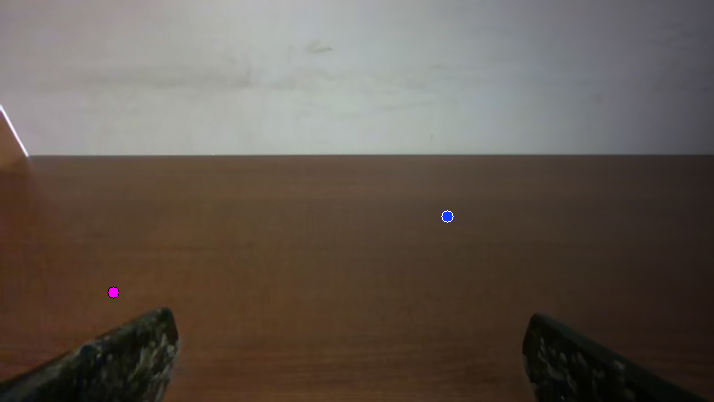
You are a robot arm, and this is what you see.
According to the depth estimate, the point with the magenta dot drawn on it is 34cm from the camera.
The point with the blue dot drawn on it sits 46cm from the camera.
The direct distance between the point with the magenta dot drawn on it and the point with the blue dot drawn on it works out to 37cm.
